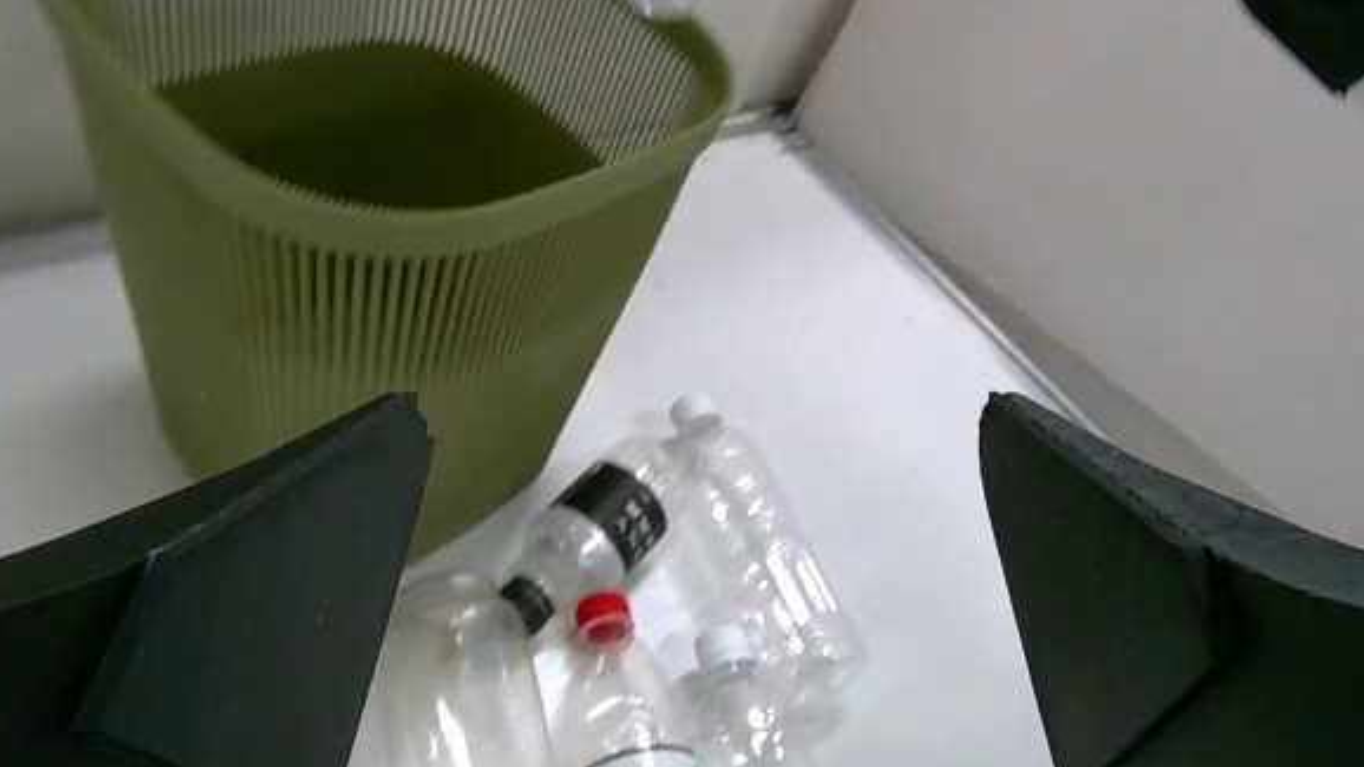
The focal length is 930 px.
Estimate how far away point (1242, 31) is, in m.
0.725
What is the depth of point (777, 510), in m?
0.635
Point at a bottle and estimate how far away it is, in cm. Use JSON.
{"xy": [626, 756], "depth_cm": 44.3}
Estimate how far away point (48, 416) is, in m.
0.509
